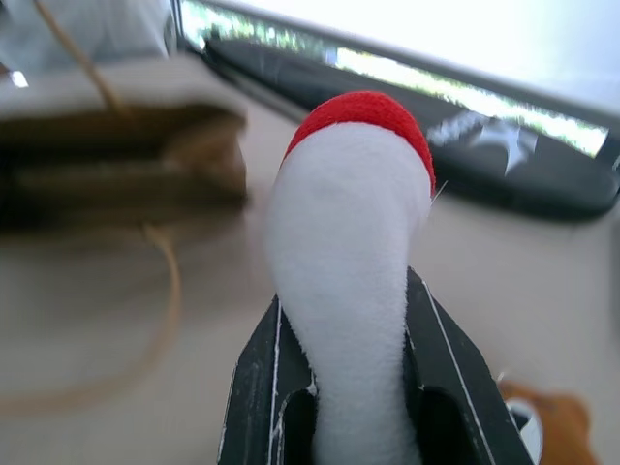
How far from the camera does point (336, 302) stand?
63 mm

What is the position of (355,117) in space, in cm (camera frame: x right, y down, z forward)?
(1.2, -2.7, 9.2)

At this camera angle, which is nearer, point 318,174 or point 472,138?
point 318,174

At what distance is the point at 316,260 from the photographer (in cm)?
6.5

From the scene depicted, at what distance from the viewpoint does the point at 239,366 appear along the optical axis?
63mm

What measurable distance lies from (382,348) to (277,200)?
33mm

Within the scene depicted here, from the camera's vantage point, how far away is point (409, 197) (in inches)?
3.00

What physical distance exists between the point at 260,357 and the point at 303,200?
0.093 feet

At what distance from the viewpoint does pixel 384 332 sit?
6.2cm

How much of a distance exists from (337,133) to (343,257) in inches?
1.04

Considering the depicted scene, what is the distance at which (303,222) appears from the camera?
0.068 meters

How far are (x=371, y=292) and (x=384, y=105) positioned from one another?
0.048 metres

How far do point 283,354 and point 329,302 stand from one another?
0.037 feet

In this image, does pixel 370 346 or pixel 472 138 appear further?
pixel 472 138

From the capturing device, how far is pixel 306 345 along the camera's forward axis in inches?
2.49

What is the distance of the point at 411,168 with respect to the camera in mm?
78

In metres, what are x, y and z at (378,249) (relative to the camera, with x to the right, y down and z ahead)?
(0.013, 0.003, 0.066)

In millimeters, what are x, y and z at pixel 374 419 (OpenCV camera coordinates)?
(11, 29, 59)

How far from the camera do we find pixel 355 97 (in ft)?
0.293

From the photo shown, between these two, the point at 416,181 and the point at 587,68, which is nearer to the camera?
the point at 416,181
